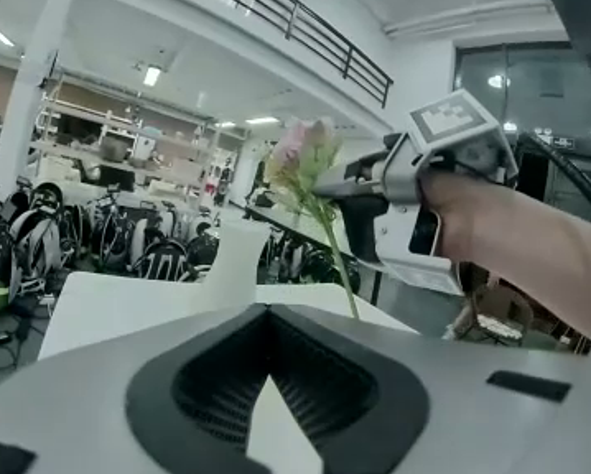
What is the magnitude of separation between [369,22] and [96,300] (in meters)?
5.577

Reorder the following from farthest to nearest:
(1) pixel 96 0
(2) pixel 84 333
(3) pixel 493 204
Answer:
(1) pixel 96 0, (2) pixel 84 333, (3) pixel 493 204

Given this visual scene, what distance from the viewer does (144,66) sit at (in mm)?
2979

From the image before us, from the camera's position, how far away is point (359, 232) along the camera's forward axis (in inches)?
9.93

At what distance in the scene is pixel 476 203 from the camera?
16.8 cm

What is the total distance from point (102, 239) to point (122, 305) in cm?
154.6

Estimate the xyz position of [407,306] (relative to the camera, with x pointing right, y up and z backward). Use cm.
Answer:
(135.8, -87.5, -298.8)

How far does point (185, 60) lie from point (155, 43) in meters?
0.525

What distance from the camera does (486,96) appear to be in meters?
3.358

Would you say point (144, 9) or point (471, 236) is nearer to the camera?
point (471, 236)

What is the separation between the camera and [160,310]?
1.275ft

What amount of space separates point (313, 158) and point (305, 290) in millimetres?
451

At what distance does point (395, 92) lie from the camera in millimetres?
4240

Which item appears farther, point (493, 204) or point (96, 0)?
point (96, 0)

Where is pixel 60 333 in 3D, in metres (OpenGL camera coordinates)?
(-0.293, -0.141, -0.238)

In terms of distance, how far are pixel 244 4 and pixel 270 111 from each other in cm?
246.2

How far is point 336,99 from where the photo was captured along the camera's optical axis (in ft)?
11.186

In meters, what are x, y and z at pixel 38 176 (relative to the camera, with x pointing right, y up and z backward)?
(-2.748, 0.515, -1.809)

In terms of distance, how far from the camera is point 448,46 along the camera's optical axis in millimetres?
3407

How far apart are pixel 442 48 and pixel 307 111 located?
9.423ft

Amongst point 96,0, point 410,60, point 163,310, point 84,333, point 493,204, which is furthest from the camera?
point 410,60

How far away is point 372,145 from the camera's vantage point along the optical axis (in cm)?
470.1

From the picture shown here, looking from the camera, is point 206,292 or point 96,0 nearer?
point 206,292
